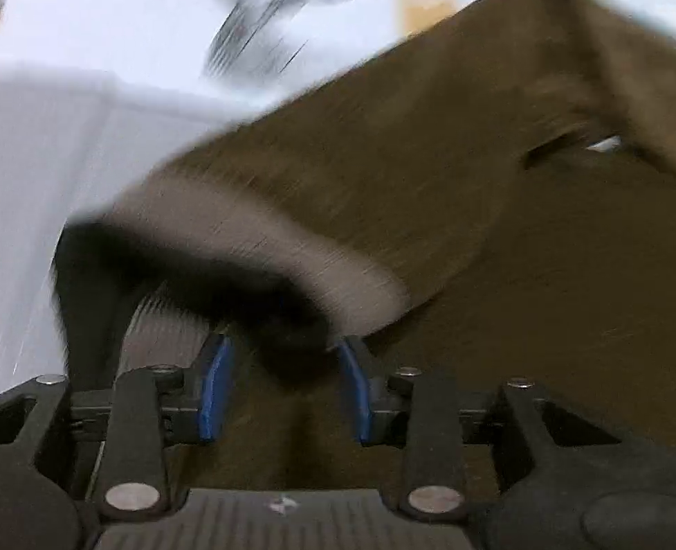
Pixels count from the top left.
am i right that pixel 279,8 is further from camera than the dark olive pants at 542,244
Return a boolean.
True
What is the depth value of pixel 492,260? Give it in m. Number only.
0.325
Estimate, in the real 3D scene, the distance from the dark olive pants at 542,244 to pixel 227,3. Give it in m. Number only.
0.350
Estimate the true distance between pixel 661,290 and pixel 156,80. Give it in m. Number only.
0.434
Estimate the distance that separates pixel 279,8 and pixel 492,260. Give it in m. Number only.
0.312
